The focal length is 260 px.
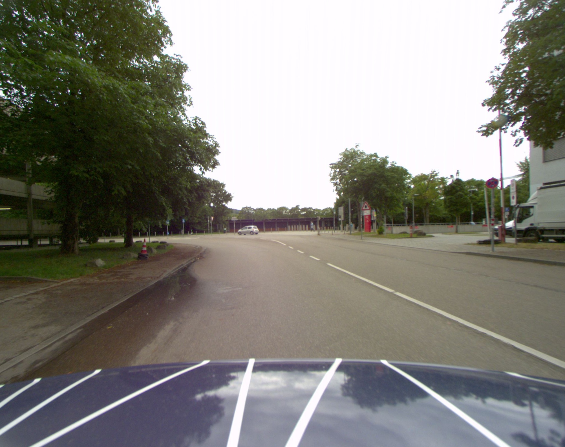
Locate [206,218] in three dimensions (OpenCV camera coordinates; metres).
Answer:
(-17.26, -1.09, 55.51)

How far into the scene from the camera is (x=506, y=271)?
28.0 ft

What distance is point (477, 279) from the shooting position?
7631 millimetres

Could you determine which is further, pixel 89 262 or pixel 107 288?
pixel 89 262

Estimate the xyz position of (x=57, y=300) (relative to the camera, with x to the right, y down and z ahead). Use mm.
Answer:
(-5384, 1811, 5449)

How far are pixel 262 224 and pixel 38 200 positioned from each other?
5049 cm

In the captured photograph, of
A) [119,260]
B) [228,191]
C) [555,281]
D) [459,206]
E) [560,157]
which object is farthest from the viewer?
[228,191]

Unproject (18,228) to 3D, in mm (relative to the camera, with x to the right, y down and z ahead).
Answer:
(-19587, 331, 16726)

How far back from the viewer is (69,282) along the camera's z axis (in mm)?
7066

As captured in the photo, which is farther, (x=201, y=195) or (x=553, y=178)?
(x=553, y=178)

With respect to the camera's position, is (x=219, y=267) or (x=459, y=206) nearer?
(x=219, y=267)

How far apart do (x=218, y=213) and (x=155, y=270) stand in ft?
194

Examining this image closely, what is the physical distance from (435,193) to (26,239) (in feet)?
195

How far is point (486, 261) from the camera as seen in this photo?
10.4m

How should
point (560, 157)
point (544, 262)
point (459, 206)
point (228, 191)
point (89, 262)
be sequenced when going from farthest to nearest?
1. point (228, 191)
2. point (459, 206)
3. point (560, 157)
4. point (89, 262)
5. point (544, 262)

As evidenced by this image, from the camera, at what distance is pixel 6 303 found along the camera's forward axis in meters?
4.95

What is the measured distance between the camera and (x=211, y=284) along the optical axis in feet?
25.2

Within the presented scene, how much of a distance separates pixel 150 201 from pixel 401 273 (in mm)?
12953

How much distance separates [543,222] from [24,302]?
81.7 feet

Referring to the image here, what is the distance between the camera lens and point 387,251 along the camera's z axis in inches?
571

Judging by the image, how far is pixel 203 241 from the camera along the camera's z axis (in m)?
30.5

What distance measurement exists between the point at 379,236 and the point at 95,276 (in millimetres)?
22666

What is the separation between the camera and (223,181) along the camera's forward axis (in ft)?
212
